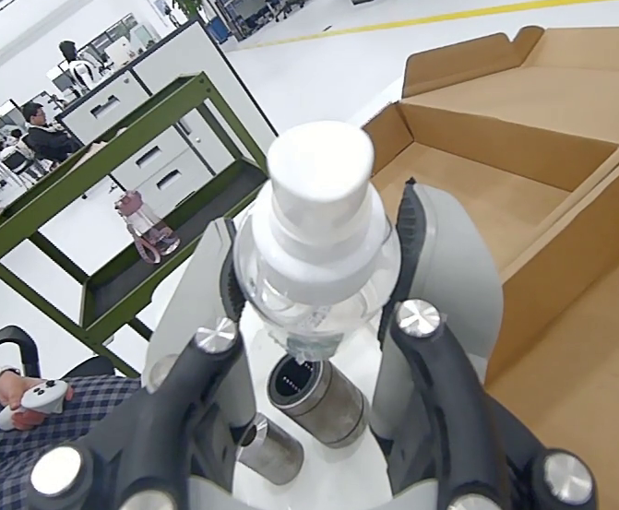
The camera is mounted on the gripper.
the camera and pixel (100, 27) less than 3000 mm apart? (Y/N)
N
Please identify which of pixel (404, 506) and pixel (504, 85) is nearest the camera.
pixel (404, 506)
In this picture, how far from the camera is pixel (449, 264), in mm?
100
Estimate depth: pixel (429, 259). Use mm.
100
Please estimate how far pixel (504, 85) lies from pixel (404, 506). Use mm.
545
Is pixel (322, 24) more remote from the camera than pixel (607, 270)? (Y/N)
Y
